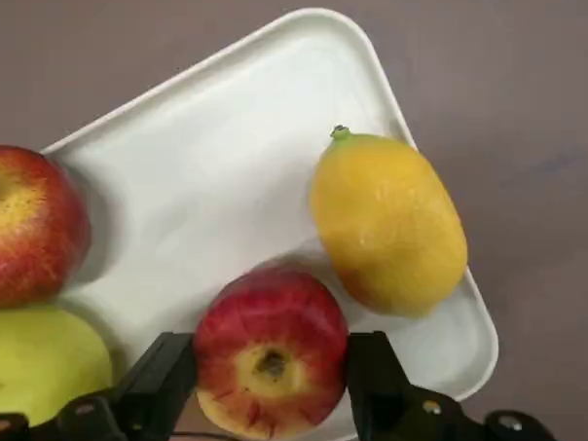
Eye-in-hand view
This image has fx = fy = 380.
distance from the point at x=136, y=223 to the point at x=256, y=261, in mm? Approx. 72 mm.
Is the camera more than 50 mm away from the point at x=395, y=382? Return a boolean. True
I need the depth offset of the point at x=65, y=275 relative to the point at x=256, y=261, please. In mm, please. Approx. -32 mm.
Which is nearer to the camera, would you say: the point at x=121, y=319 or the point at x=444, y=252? The point at x=444, y=252.
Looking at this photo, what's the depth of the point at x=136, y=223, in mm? Approx. 216 mm.
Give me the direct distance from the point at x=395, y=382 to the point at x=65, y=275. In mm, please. Approx. 158 mm.
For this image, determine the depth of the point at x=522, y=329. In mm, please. Approx. 204 mm.
